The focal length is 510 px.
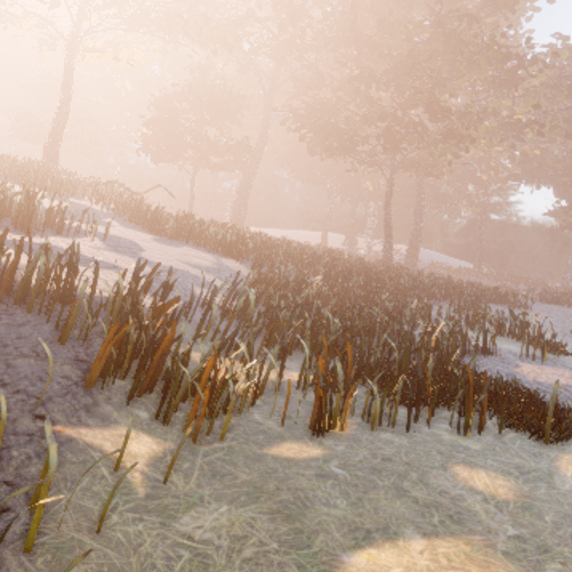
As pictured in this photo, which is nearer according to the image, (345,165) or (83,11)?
(83,11)

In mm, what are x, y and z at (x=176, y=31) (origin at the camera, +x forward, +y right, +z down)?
(31787, -7095, -16638)

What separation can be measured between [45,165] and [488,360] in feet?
93.4

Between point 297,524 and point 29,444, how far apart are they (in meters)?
2.75

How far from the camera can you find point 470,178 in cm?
6441

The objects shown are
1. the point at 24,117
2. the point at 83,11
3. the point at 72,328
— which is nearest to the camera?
the point at 72,328

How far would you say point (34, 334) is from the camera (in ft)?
24.8

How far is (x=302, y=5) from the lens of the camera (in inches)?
1562

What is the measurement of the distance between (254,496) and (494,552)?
2.43 m

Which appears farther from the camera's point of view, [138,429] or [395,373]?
[395,373]

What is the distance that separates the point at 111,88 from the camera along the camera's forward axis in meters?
60.7

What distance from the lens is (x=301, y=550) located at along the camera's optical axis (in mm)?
4868

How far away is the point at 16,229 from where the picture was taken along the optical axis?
1482cm

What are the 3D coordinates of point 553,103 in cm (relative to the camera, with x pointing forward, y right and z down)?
(4717, 2584, -1779)

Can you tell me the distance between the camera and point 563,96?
4422 cm

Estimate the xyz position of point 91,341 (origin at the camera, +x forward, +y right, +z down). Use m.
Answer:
(8.14, -3.01, 0.81)

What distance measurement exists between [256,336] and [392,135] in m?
29.6

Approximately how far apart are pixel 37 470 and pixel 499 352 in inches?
586

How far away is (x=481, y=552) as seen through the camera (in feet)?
17.1

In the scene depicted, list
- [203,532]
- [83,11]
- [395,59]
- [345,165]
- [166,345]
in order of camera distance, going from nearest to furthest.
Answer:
[203,532], [166,345], [83,11], [395,59], [345,165]

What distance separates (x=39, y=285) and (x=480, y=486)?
7045mm

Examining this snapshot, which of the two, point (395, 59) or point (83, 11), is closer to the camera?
point (83, 11)

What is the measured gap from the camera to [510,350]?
17.2m
